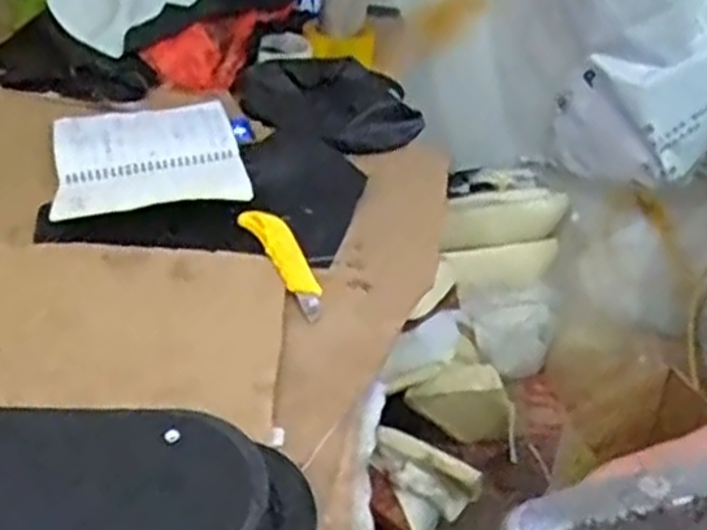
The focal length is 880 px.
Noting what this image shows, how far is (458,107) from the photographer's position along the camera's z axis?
1751mm

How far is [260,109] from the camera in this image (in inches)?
45.59

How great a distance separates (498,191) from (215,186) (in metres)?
0.828

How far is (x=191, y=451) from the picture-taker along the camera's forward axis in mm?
624

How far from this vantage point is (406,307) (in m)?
0.880

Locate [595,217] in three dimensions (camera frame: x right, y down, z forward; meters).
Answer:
(0.480, -0.094, 1.731)

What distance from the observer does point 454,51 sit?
1.679m

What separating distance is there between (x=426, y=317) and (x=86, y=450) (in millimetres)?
811

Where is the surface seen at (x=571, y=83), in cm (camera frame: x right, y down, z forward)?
(39.5, -32.9, 158.8)

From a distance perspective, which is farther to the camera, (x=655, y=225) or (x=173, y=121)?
(x=655, y=225)

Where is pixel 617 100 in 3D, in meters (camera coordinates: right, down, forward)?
(0.452, -0.281, 1.493)

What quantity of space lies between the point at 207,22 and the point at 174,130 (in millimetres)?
271

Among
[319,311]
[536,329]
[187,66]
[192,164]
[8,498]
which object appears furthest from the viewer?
[536,329]

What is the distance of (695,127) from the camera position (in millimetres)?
1427

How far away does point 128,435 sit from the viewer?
2.072 ft

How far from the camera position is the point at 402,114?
114.6 centimetres

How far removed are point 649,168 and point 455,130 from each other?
41.6 cm

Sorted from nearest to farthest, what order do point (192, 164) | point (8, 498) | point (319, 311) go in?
point (8, 498) < point (319, 311) < point (192, 164)

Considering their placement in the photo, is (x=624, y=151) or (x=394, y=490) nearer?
(x=394, y=490)

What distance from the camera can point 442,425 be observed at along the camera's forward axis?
1.583 meters

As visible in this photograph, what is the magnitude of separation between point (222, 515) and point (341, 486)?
0.466 feet

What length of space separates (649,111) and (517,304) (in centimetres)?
43.3

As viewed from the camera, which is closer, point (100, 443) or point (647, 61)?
point (100, 443)
